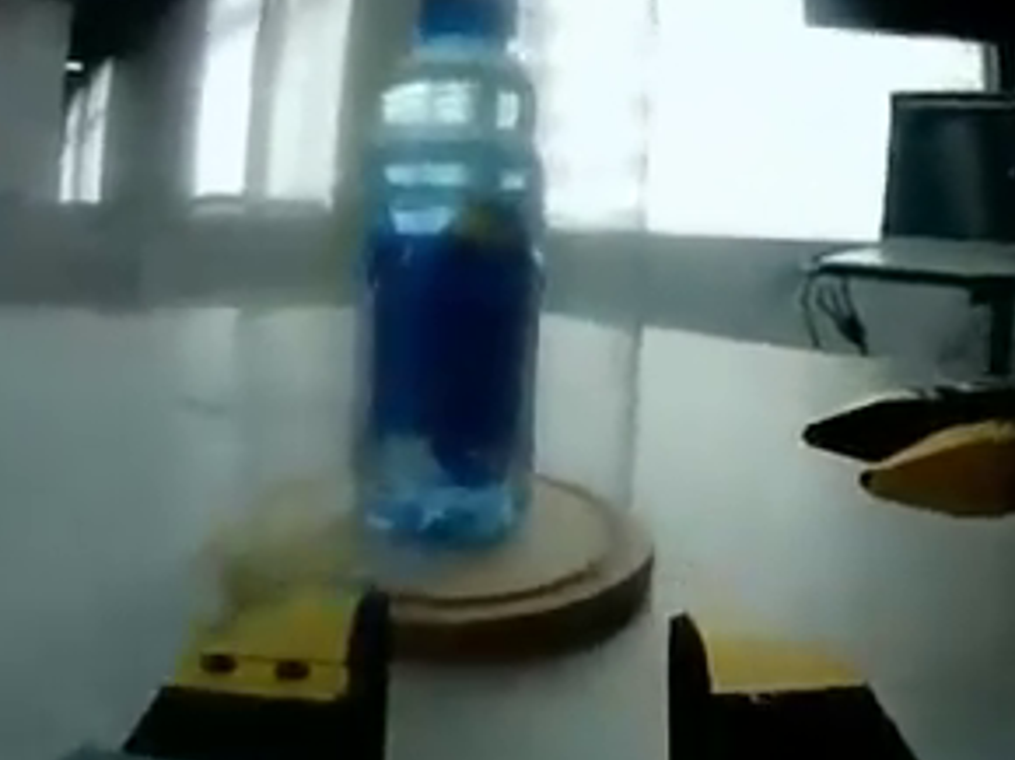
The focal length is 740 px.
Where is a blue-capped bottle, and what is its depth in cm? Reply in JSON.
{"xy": [456, 204], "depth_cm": 24.6}
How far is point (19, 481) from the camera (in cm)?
30.0
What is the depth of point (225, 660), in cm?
8.4
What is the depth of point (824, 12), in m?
0.912
